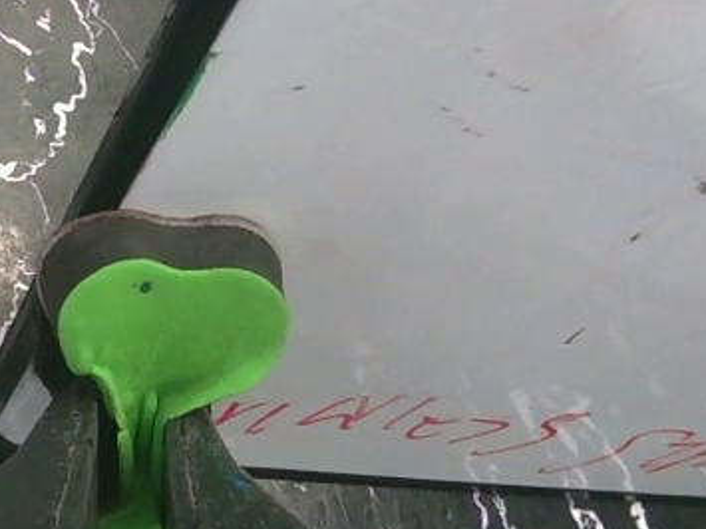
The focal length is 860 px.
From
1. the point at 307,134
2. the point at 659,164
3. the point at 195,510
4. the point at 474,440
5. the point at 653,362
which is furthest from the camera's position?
the point at 474,440

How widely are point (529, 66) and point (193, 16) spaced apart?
0.044 meters

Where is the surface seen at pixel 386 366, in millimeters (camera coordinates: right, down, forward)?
(6, 22, 186)

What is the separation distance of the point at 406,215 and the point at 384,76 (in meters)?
0.032

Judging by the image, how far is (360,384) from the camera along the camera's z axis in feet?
0.628

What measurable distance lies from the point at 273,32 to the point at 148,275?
0.036 m

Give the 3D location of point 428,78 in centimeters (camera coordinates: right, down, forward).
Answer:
(0.9, -2.3, 11.6)

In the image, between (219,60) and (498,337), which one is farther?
(498,337)

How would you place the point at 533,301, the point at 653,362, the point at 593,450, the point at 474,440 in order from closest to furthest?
the point at 533,301
the point at 653,362
the point at 474,440
the point at 593,450

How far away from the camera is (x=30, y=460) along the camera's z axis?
98 millimetres

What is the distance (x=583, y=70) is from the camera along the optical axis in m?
0.121

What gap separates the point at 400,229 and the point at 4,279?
0.108m

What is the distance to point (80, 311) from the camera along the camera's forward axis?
0.374 ft

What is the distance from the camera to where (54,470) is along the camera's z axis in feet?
0.314

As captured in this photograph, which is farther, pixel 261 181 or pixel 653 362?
pixel 653 362

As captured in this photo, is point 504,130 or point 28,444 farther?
point 504,130

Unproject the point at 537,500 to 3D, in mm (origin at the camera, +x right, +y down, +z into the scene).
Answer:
(56, 74, 286)

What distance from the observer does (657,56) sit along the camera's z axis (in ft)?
0.399

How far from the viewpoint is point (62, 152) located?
8.47 inches

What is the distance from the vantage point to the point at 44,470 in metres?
0.095

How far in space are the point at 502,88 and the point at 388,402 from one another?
98mm

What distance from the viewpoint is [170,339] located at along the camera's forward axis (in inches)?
4.70

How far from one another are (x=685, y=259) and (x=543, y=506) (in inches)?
5.58
